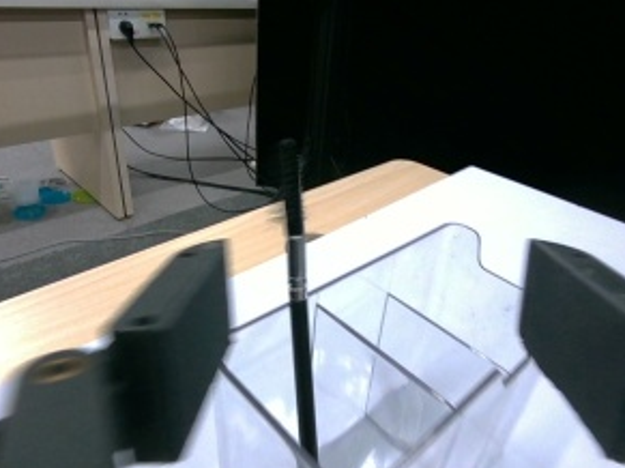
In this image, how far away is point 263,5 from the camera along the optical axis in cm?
126.9

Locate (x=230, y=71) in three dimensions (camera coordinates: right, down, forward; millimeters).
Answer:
(-292, -584, 1702)

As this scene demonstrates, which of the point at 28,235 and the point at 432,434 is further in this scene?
the point at 28,235

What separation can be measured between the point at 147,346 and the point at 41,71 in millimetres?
1512

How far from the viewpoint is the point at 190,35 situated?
1542mm

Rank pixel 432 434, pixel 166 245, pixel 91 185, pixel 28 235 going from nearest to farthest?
pixel 432 434 < pixel 166 245 < pixel 28 235 < pixel 91 185

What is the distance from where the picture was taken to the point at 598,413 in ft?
0.25

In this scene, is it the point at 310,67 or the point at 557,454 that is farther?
the point at 310,67

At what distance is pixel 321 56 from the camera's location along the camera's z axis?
51.21 inches

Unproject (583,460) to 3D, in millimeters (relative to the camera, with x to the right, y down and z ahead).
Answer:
(134, 112, 220)

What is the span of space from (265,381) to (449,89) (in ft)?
3.68

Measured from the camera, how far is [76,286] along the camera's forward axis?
0.35m

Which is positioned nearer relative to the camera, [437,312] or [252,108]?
[437,312]

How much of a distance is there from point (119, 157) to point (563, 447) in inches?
62.73

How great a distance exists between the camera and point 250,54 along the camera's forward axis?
172.0 centimetres

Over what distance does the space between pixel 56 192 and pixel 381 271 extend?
1902mm

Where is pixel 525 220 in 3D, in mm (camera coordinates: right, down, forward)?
(205, -14, 438)

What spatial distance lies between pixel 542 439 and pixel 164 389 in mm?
226

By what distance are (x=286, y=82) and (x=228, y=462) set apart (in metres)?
1.36

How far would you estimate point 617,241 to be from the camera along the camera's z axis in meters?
0.41

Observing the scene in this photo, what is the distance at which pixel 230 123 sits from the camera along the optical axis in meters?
2.00

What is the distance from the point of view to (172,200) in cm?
182.4

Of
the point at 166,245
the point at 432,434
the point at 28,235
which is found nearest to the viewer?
the point at 432,434
